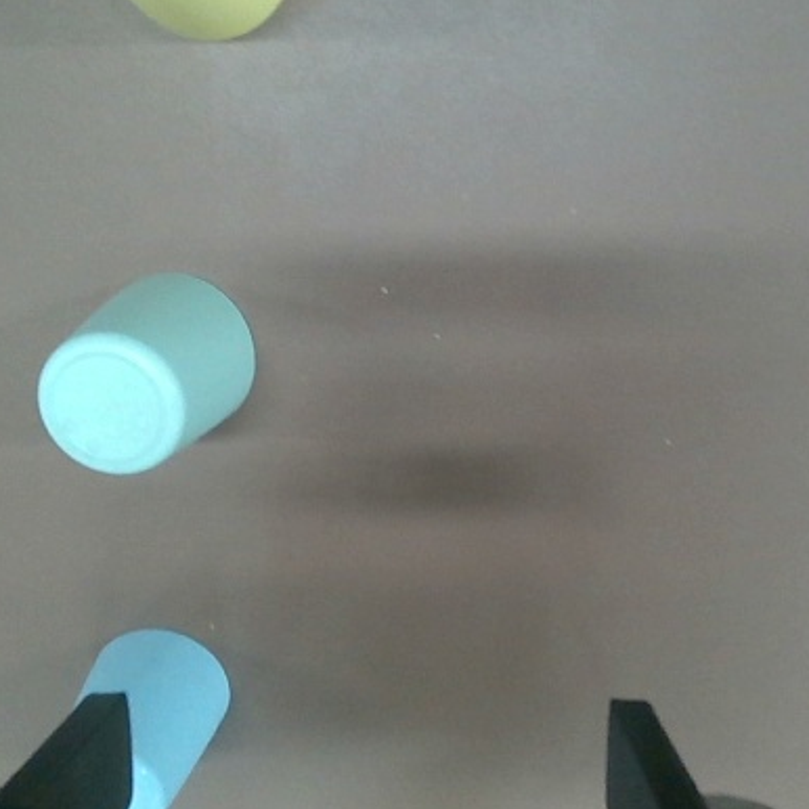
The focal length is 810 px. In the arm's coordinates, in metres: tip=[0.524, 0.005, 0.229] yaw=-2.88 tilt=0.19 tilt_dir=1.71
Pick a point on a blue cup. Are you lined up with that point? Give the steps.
Blue cup: pixel (164, 724)
Spot straight below the gripper: (413, 401)
Error right in the image: about -0.117 m
Error up in the image: about -0.139 m
Image right, in the arm's axes = (cos(yaw), sin(yaw)) = (cos(-2.88), sin(-2.88)) = (-0.966, -0.259)
Image up, in the arm's axes = (-sin(yaw), cos(yaw)) = (0.259, -0.966)
Move = error right * image right + error up * image up = -0.117 * (-0.966, -0.259) + (-0.139) * (0.259, -0.966) = (0.077, 0.165) m
Target = tip + move = (0.524, 0.005) + (0.077, 0.165) = (0.601, 0.170) m
Length of the move = sqrt(0.077^2 + 0.165^2) = 0.182 m
Lined up (within 0.02 m)? 0.182 >= 0.02, so no
